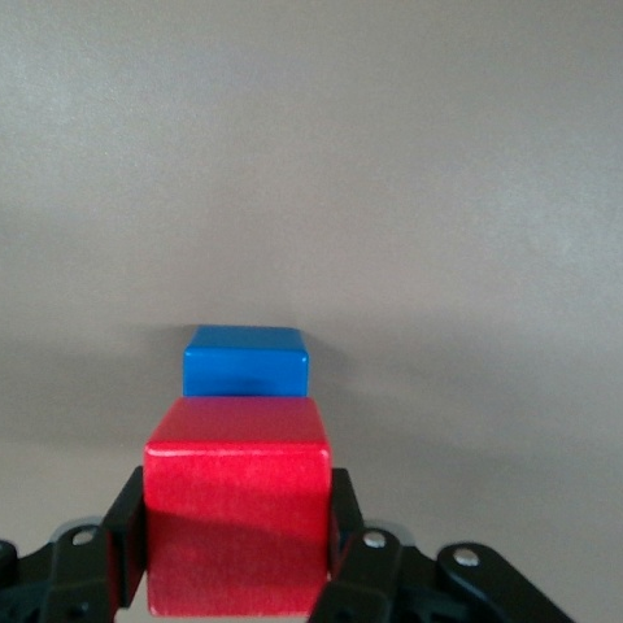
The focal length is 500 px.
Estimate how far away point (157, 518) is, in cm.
13.4
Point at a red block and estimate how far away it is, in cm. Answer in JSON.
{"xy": [236, 476], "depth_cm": 13.2}
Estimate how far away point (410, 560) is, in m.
0.114
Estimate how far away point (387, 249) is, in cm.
24.1
